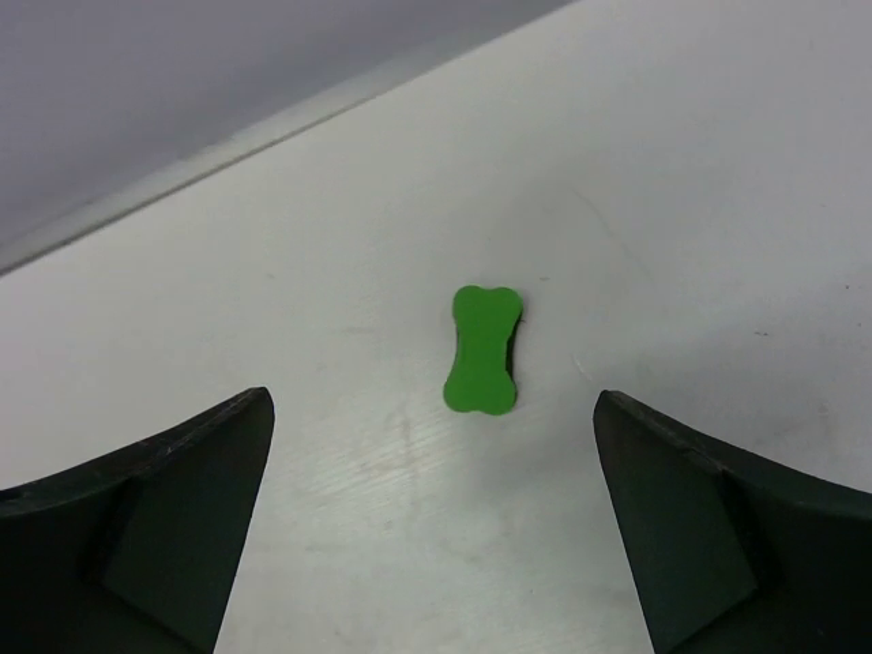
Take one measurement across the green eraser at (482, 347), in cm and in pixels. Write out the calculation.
Physical size: about 6.9 cm
Opposite edges: (478, 410), (487, 290)
Size in the image = sqrt((487 - 478)^2 + (410 - 290)^2) = 120 px
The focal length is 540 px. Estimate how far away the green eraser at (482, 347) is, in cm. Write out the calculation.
Distance from the camera = focal length * physical size / size in the image = 540 * 6.9 / 120 = 31.1 cm
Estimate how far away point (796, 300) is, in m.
0.288
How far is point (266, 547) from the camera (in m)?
0.325
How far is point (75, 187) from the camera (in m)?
0.394
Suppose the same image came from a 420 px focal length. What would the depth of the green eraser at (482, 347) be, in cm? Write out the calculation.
Distance from the camera = focal length * physical size / size in the image = 420 * 6.9 / 120 = 24.1 cm
